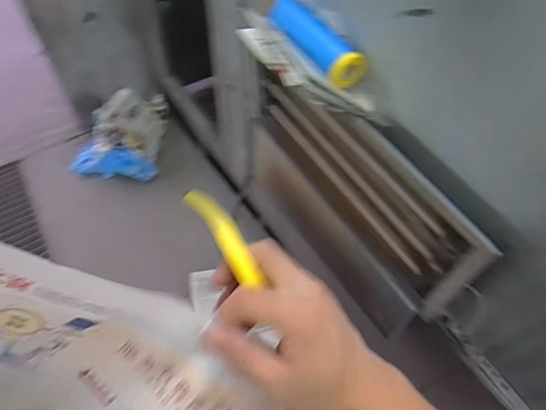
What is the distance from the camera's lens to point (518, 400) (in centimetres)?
80.6

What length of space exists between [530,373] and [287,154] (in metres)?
0.70

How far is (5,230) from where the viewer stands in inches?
67.38

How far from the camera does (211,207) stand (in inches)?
12.88

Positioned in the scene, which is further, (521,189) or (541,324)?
(541,324)

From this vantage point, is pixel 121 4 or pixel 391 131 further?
pixel 121 4

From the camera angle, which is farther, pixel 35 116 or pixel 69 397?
pixel 35 116

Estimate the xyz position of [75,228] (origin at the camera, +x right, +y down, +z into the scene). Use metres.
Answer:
(-0.953, 0.113, 1.988)

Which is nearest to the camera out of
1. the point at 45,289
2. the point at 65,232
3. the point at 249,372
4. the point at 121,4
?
the point at 45,289

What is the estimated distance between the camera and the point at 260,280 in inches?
11.41

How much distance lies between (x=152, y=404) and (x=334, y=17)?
716mm

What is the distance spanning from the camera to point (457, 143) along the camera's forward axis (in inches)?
27.19

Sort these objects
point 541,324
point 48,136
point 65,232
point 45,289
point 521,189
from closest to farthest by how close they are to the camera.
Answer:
point 45,289
point 521,189
point 541,324
point 65,232
point 48,136

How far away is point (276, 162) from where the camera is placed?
1.18 meters

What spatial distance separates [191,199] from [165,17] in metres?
1.73

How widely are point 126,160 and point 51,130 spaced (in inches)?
24.31

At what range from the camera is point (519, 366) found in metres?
0.78

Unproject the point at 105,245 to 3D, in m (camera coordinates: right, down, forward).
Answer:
(-0.831, 0.203, 2.046)

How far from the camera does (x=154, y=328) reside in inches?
11.12

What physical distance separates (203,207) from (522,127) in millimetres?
502

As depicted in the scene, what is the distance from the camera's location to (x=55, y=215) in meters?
1.95

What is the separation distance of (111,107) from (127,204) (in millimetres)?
472

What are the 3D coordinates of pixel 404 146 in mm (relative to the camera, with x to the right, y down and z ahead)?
(232, -102, 742)
